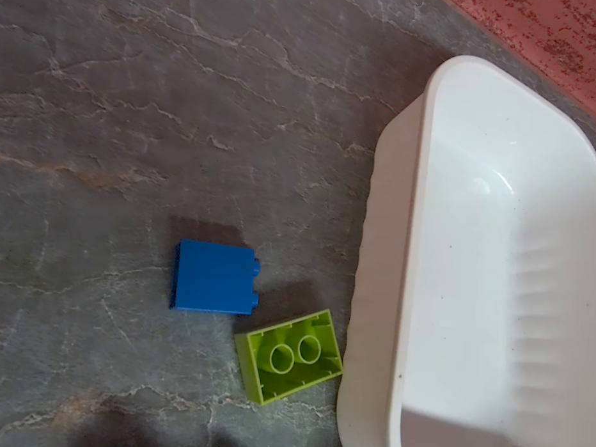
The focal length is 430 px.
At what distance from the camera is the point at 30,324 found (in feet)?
0.605

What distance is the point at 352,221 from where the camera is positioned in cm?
27.5

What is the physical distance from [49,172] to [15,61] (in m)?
0.054

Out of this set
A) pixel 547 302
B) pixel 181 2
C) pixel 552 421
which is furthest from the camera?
pixel 547 302

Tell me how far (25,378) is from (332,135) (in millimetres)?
207

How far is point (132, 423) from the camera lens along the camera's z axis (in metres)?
0.194

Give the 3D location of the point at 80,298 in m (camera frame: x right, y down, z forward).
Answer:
(-0.100, 0.032, 0.195)

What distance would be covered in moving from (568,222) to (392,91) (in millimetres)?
152

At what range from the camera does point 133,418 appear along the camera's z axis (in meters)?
0.195

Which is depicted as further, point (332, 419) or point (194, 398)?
point (332, 419)

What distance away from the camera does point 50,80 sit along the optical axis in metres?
0.210

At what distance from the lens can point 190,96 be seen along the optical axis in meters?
0.243

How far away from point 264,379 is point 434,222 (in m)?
0.162

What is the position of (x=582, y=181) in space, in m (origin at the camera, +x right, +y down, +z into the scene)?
(0.197, -0.027, 0.305)

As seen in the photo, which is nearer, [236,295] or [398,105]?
[236,295]

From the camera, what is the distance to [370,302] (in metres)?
0.231

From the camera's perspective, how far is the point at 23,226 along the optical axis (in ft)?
0.626

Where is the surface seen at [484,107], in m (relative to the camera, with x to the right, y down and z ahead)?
(0.124, -0.072, 0.292)

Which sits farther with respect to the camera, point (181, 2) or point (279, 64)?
point (279, 64)

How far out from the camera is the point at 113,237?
208mm

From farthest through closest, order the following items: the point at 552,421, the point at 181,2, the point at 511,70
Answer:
the point at 511,70, the point at 552,421, the point at 181,2

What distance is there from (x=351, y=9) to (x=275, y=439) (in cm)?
27.1
